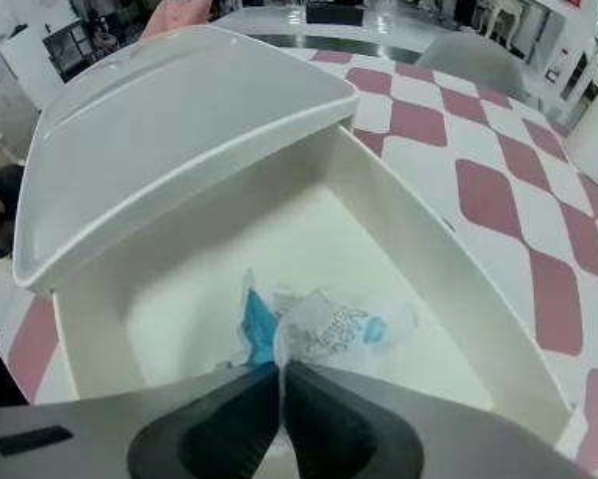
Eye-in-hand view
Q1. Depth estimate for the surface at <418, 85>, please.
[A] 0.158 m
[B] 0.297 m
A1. B

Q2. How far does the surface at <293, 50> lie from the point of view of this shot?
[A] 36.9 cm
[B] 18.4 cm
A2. A

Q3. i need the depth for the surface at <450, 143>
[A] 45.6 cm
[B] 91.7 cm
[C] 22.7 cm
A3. C

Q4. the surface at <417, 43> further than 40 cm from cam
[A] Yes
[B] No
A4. A

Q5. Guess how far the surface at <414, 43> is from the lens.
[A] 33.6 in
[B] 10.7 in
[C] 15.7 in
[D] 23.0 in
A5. A

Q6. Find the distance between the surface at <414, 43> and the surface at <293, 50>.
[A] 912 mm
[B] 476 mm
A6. A

